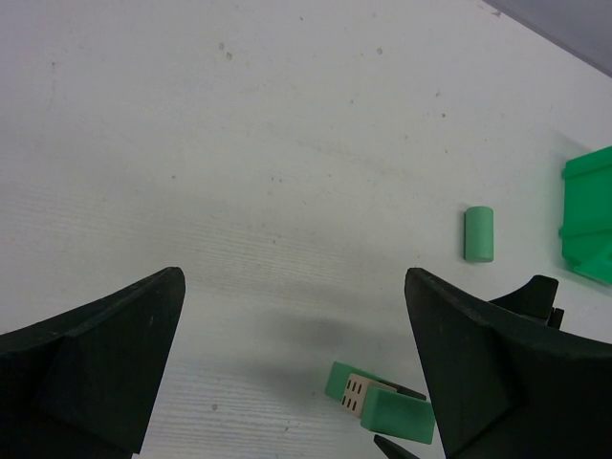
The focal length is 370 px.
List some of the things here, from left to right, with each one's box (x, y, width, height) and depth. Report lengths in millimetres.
1. green cylinder: [464, 207, 30, 56], 408 mm
2. green plastic bin: [559, 146, 53, 137], 469 mm

